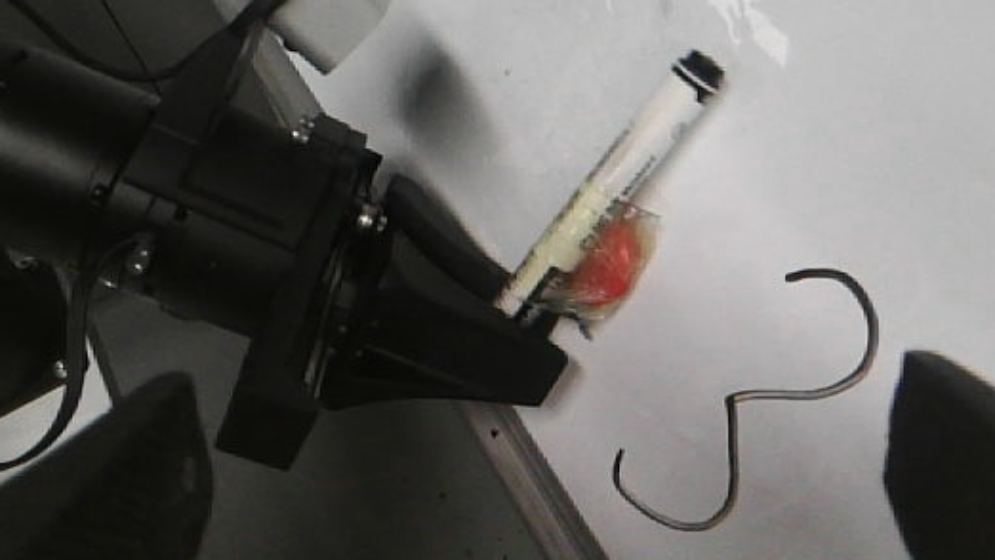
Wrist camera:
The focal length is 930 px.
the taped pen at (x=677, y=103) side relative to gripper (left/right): right
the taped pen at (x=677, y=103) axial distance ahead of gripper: 18.1cm
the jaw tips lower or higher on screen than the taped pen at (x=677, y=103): lower
